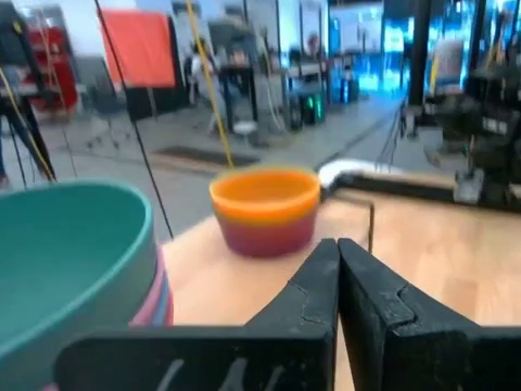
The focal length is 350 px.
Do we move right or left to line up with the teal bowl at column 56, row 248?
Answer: left
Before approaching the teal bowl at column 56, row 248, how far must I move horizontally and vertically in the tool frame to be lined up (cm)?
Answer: 16 cm to the left, then 5 cm down
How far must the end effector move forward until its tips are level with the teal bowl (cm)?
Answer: approximately 9 cm
